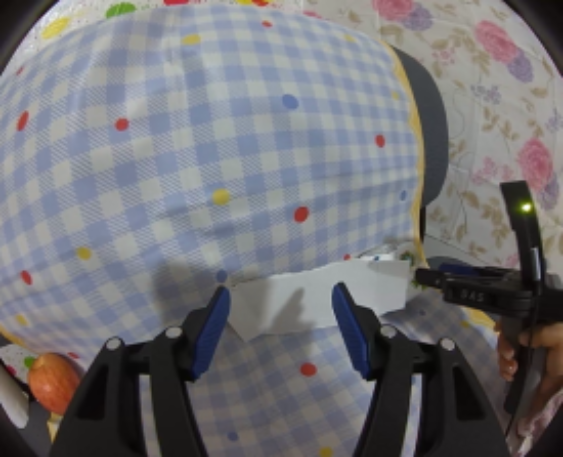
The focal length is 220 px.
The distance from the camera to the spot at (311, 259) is 21.8 centimetres.
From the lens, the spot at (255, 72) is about 13.3 centimetres away.
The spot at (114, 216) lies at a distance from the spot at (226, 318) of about 9.6 centimetres.
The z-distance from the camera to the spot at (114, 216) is 10.9 centimetres.
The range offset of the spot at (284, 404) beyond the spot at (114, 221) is 3.3 centimetres.
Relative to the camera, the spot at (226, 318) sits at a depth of 10.7 centimetres.
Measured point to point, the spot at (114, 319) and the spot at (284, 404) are 15.6 centimetres apart.
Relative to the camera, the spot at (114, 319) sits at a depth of 12.7 centimetres.
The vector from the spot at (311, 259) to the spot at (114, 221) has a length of 17.9 centimetres.
